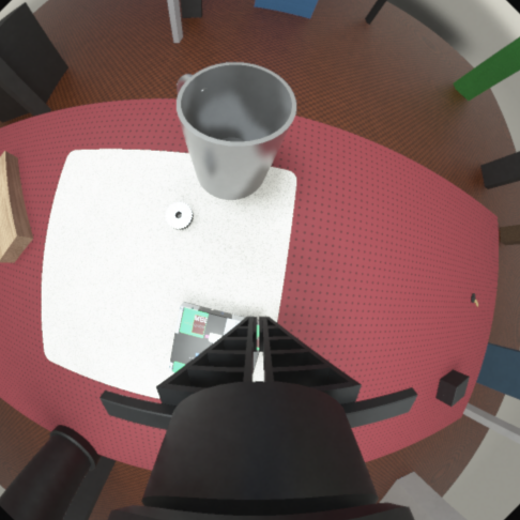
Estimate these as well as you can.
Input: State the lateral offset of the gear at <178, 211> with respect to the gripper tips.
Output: Roughly 0.078 metres left.
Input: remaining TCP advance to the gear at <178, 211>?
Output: Roughly 0.081 metres.
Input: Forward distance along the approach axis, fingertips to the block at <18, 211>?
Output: That'd be 0.048 metres.
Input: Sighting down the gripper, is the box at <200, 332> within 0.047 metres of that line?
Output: no
